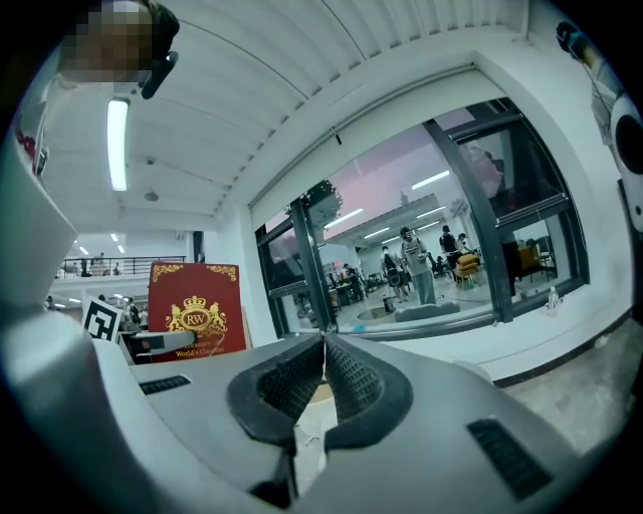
The distance between the lens and pixel (x=281, y=201) is 6.5 ft.
Between pixel (x=329, y=185) and pixel (x=243, y=273), the more distant from the lens is pixel (x=243, y=273).
Between pixel (x=290, y=301) and pixel (x=198, y=340), the one that comes first in depth is pixel (x=198, y=340).
Pixel (x=312, y=121) appears at a camera distance of 4.5 ft.
